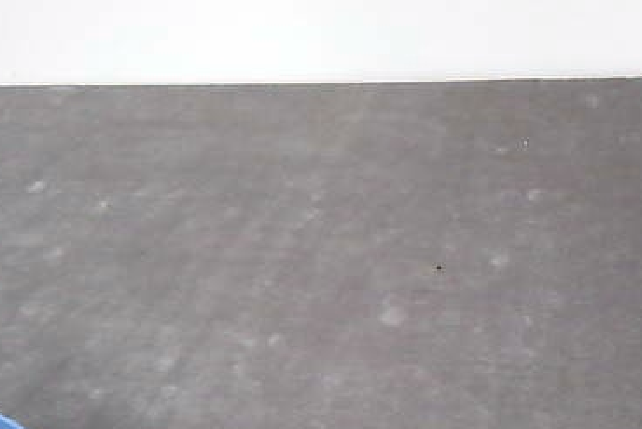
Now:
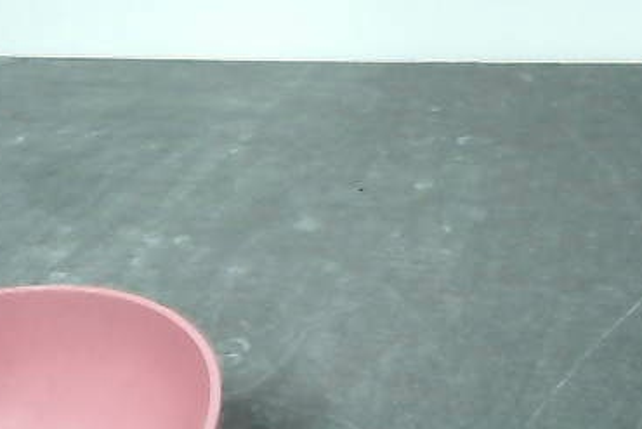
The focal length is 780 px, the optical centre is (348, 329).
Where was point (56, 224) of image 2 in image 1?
[156, 322]
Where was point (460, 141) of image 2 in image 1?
[531, 197]
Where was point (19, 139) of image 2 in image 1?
[102, 206]
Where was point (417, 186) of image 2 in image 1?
[493, 262]
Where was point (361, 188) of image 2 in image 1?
[439, 266]
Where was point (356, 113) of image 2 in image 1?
[423, 159]
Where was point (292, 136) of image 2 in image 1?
[363, 193]
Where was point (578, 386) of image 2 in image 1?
out of view
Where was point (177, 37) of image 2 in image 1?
[235, 62]
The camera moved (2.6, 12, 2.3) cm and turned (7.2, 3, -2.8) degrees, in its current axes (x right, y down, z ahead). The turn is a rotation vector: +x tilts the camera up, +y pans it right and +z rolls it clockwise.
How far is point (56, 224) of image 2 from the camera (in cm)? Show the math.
Match in image 1: (156, 322)
Lens distortion: small
With the camera's turn undone = (156, 322) rotated by (-7.2, -3, 2.8) degrees = (109, 410)
Shift in y = 410 − 224 = 186 px
Pixels from centre = 410 − 329 = 81 px
Depth = (focal length × move down − pixels from centre × move ahead) / shift = (780 × 12 − 81 × 2.3) / 186 = (9360 − 186.3) / 186 = 9173.7 / 186 = 49.3 cm
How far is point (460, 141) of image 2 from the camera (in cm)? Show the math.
Match in image 1: (531, 197)
Lens distortion: small
With the camera's turn undone = (531, 197) rotated by (-7.2, -3, 2.8) degrees = (490, 305)
Shift in y = 305 − 141 = 164 px
Pixels from centre = 305 − 329 = -24 px
Depth = (focal length × move down − pixels from centre × move ahead) / shift = (780 × 12 − (-24) × 2.3) / 164 = (9360 − (-55.2)) / 164 = 9415.2 / 164 = 57.4 cm
